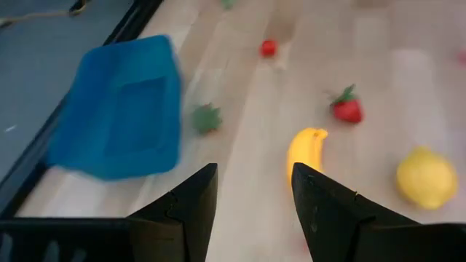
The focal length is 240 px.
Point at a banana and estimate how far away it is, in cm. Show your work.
Location: (304, 149)
Edges: (287, 154), (320, 158)
Apparent size = √((320 − 287)² + (158 − 154)²) = 33 px
Actual size ≈ 3.3 cm
Distance = focal length × actual size / apparent size = 240 × 3.3 / 33 = 24.0 cm
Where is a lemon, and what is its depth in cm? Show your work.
Location: (426, 174)
Edges: (408, 198), (445, 160)
Apparent size = √((445 − 408)² + (198 − 160)²) = 53 px
Actual size ≈ 4.5 cm
Distance = focal length × actual size / apparent size = 240 × 4.5 / 53 = 20.4 cm
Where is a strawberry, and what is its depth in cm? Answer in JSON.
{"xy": [345, 105], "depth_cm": 27.0}
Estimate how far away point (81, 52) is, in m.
1.909
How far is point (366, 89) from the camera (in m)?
0.304
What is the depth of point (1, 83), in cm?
185.7
